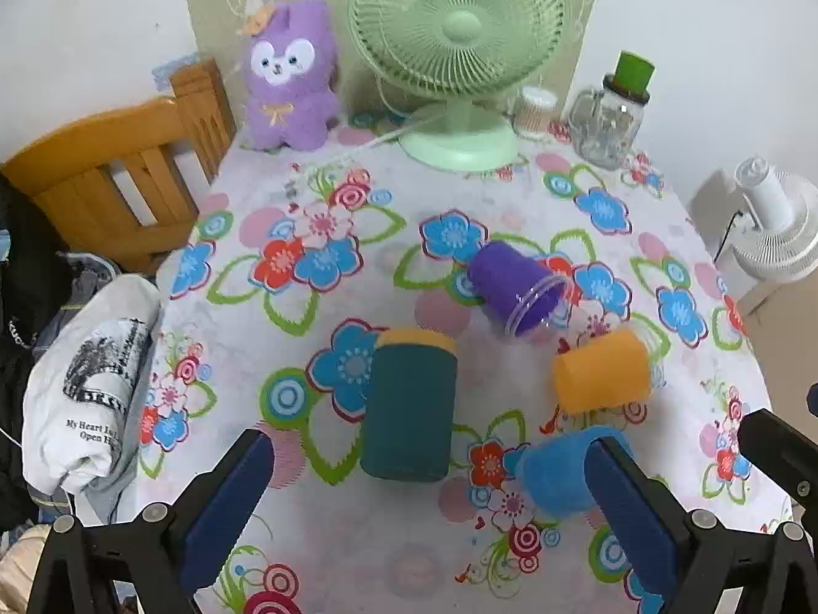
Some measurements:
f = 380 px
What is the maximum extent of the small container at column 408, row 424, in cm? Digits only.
11.3
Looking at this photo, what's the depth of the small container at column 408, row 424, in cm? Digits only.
25.7
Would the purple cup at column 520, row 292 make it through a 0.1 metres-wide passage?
yes
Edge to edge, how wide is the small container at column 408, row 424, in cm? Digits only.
6.4
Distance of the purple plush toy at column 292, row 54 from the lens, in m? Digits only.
0.376
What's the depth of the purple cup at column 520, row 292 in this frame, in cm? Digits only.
30.0
